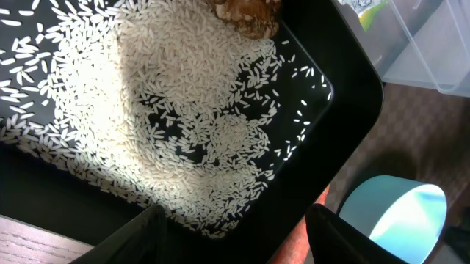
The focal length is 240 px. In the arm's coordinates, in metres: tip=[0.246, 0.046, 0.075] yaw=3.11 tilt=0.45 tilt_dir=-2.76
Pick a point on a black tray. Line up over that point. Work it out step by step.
Black tray: at (48, 199)
Going straight down, the gripper lands at: (188, 149)
Gap right in the image ≈ -0.078 m
Gap up in the image ≈ -0.009 m
Image right, in the arm's axes = (cos(yaw), sin(yaw)) = (cos(3.11), sin(3.11)) = (-1.000, 0.032)
Image up, in the arm's axes = (-sin(yaw), cos(yaw)) = (-0.032, -1.000)
Move = gap right · image right + gap up · image up = -0.078 · (-1.000, 0.032) + (-0.009) · (-0.032, -1.000) = (0.078, 0.007) m
Target = tip + move = (0.246, 0.046) + (0.078, 0.007) = (0.324, 0.053) m
Length of the move = √(0.078² + 0.007²) = 0.078 m
Already lined up (within 0.02 m)? 0.078 ≥ 0.02, so no
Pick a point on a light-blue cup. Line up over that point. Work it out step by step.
Light-blue cup: at (387, 204)
Going straight down, the gripper lands at: (188, 149)
Gap right in the image ≈ 0.166 m
Gap up in the image ≈ -0.059 m
Image right, in the arm's axes = (cos(yaw), sin(yaw)) = (cos(3.11), sin(3.11)) = (-1.000, 0.032)
Image up, in the arm's axes = (-sin(yaw), cos(yaw)) = (-0.032, -1.000)
Move = gap right · image right + gap up · image up = 0.166 · (-1.000, 0.032) + (-0.059) · (-0.032, -1.000) = (-0.164, 0.064) m
Target = tip + move = (0.246, 0.046) + (-0.164, 0.064) = (0.082, 0.110) m
Length of the move = √((-0.164)² + 0.064²) = 0.176 m
Already lined up (within 0.02 m)? 0.176 ≥ 0.02, so no
